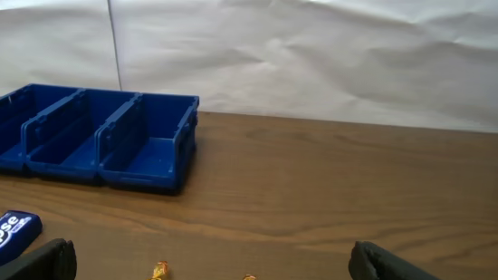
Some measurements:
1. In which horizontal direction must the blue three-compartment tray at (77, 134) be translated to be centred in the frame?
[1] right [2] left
1
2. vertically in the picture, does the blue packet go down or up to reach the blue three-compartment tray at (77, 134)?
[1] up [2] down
1
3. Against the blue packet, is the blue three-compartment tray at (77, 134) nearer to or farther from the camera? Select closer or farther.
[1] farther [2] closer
1
